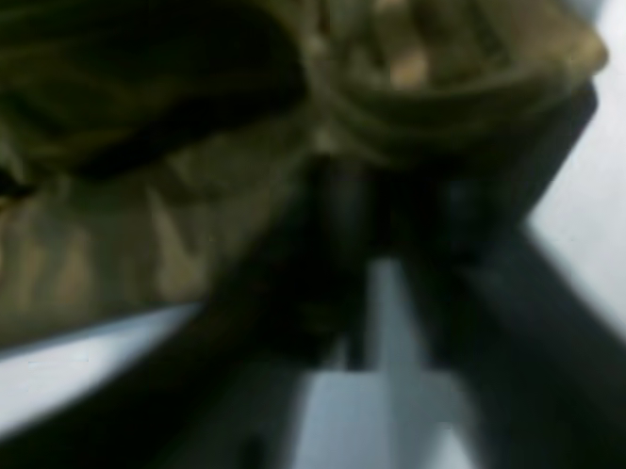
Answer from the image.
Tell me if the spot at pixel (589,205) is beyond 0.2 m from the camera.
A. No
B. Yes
A.
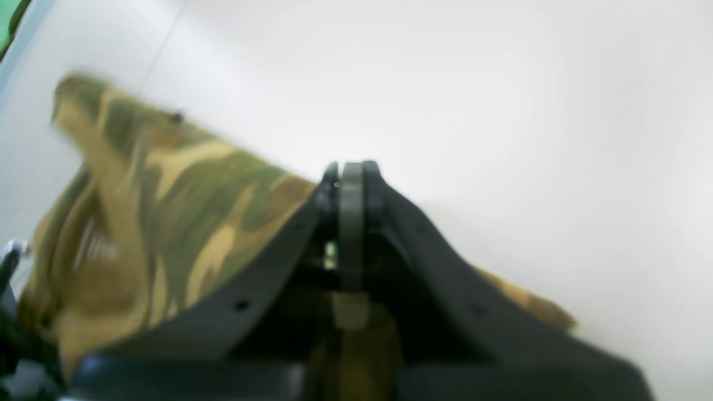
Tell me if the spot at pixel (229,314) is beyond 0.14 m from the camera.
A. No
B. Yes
A.
